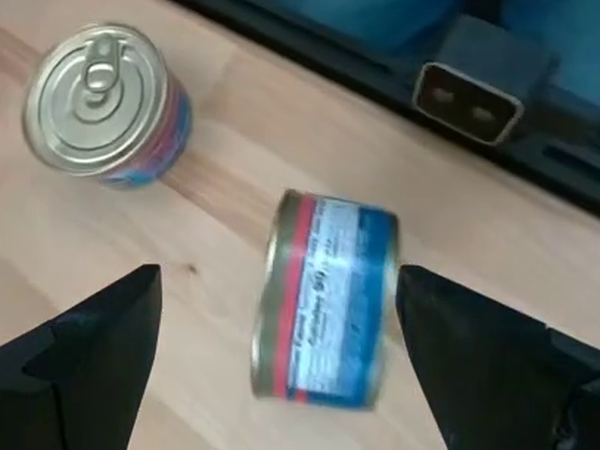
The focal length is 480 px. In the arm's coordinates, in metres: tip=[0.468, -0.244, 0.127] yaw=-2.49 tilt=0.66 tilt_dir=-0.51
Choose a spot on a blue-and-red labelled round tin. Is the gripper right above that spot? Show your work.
Blue-and-red labelled round tin: at (326, 297)
Spot straight below the gripper: (319, 293)
Error right in the image: about 0.002 m
Error up in the image: about 0.000 m
Image right, in the arm's axes = (cos(yaw), sin(yaw)) = (cos(-2.49), sin(-2.49)) = (-0.795, -0.606)
Image up, in the arm's axes = (-sin(yaw), cos(yaw)) = (0.606, -0.795)
Move = error right * image right + error up * image up = 0.002 * (-0.795, -0.606) + 0.000 * (0.606, -0.795) = (-0.002, -0.001) m
New position = tip + move = (0.468, -0.244) + (-0.002, -0.001) = (0.466, -0.245) m
Length of the move = sqrt((-0.002)^2 + (-0.001)^2) = 0.002 m
Lined up (within 0.02 m)? 0.002 < 0.02, so yes
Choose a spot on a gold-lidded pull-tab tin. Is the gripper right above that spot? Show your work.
Gold-lidded pull-tab tin: at (108, 104)
Spot straight below the gripper: (319, 293)
Error right in the image: about -0.108 m
Error up in the image: about 0.099 m
Image right, in the arm's axes = (cos(yaw), sin(yaw)) = (cos(-2.49), sin(-2.49)) = (-0.795, -0.606)
Image up, in the arm's axes = (-sin(yaw), cos(yaw)) = (0.606, -0.795)
Move = error right * image right + error up * image up = -0.108 * (-0.795, -0.606) + 0.099 * (0.606, -0.795) = (0.146, -0.013) m
New position = tip + move = (0.468, -0.244) + (0.146, -0.013) = (0.614, -0.257) m
Length of the move = sqrt(0.146^2 + (-0.013)^2) = 0.147 m
Lined up (within 0.02 m)? 0.147 >= 0.02, so no
